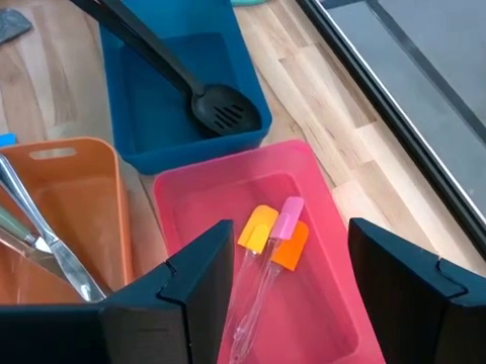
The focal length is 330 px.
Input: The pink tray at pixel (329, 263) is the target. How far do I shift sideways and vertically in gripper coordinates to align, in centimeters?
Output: Right: 6.5 centimeters, down: 18.2 centimeters
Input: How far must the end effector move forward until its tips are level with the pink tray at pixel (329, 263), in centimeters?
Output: Approx. 24.4 centimeters
